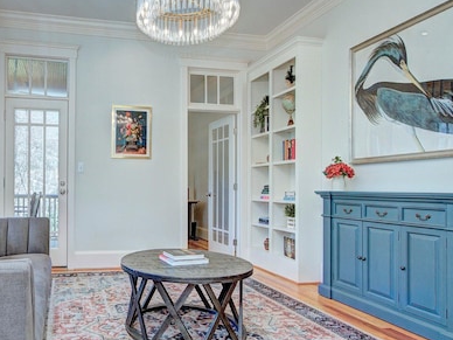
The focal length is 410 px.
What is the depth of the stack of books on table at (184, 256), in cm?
270.7
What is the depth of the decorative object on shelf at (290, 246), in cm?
444.1
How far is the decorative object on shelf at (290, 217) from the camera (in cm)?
438.3
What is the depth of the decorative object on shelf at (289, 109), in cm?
447.9
